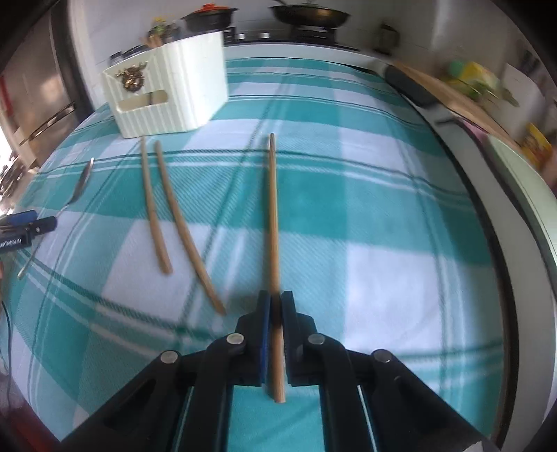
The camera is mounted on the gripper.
Which one is more distant from the lens: point (139,107) or point (387,338)?
Answer:
Point (139,107).
Please report the distance between the lens and point (297,297).
Answer:
Approx. 12.8 cm.
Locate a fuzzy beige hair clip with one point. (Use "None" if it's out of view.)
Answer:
None
